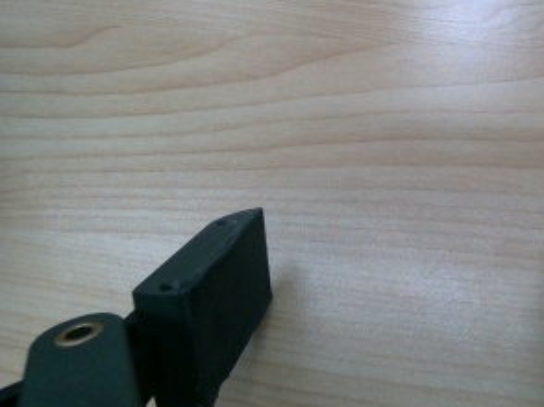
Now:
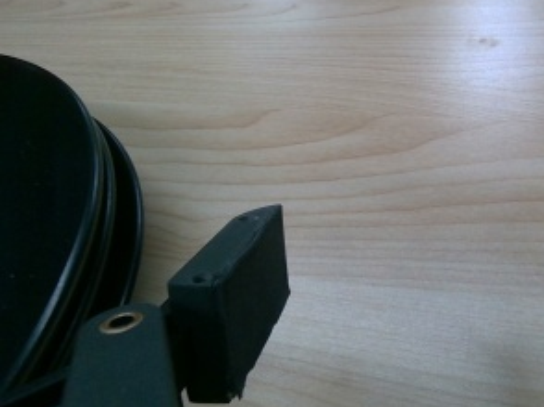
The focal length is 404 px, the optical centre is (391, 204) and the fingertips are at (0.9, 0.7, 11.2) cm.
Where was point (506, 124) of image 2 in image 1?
[395, 47]
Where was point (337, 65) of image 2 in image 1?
out of view
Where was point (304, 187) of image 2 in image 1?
[130, 122]
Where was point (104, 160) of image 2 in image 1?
out of view
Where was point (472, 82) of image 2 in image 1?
out of view
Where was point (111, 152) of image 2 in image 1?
out of view
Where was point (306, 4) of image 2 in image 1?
out of view
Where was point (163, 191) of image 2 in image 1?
out of view
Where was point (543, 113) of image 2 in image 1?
[442, 34]
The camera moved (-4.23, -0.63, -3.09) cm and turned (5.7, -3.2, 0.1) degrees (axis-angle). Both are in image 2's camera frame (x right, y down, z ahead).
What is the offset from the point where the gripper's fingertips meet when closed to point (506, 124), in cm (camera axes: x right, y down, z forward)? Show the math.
Match in image 1: (395, 47)
Lens distortion: small
Without the rotation = (395, 47) rotated by (-5.7, 3.2, -0.1) degrees = (417, 91)
Shift in x = 417 - 506 = -89 px
Pixels from centre = 417 - 391 = 26 px
Depth = (focal length * move right - pixels from centre * move ahead) / shift = (404 * (-4.23) - 26 * (-3.09)) / (-89) = (-1708.92 - (-80.34)) / (-89) = -1628.58 / (-89) = 18.3 cm
Right of the camera = (x - centre x) * depth / focal length = (506 - 391) * 18.3 / 404 = 5.2 cm
Down from the camera = (y - centre y) * depth / focal length = (124 - 204) * 18.3 / 404 = -3.6 cm
From the fingertips = (right, down, depth) - fingertips = (5.2, -3.6, 18.3) - (0.9, 0.7, 11.2) = (4.3, -4.3, 7.1) cm
Is that point where the fingertips would close? no
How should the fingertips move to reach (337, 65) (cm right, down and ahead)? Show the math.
Match in image 1: out of view, so can't triangulate
Estimated depth: about 21.6 cm
Right of the camera = (x - centre x) * depth / focal length = (337 - 391) * 21.6 / 404 = -2.9 cm
Down from the camera = (y - centre y) * depth / focal length = (65 - 204) * 21.6 / 404 = -7.4 cm
From the fingertips = (right, down, depth) - fingertips = (-2.9, -7.4, 21.6) - (0.9, 0.7, 11.2) = (-3.8, -8.1, 10.4) cm
Is that point where the fingertips would close? no
